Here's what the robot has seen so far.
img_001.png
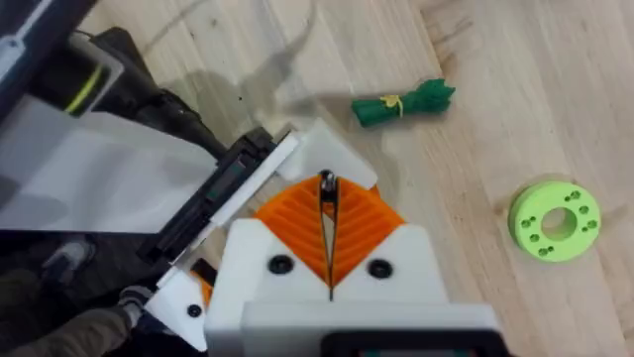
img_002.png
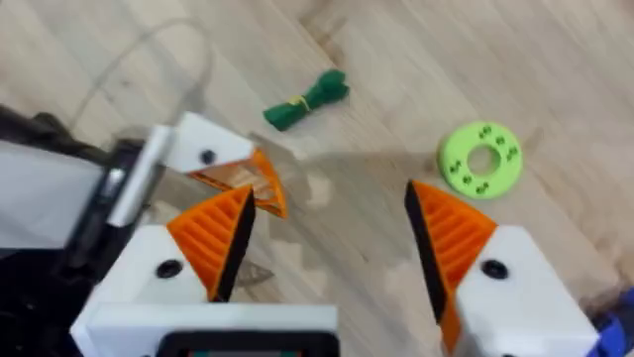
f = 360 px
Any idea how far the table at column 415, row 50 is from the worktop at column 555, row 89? 170mm
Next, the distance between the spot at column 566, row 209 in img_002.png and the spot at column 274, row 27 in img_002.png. 404mm
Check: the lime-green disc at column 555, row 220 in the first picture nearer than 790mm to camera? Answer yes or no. yes
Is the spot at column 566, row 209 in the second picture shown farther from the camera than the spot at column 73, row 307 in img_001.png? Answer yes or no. no
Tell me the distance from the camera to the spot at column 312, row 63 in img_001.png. 385mm
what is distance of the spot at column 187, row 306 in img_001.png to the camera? 241mm
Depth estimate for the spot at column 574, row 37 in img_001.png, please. 372mm
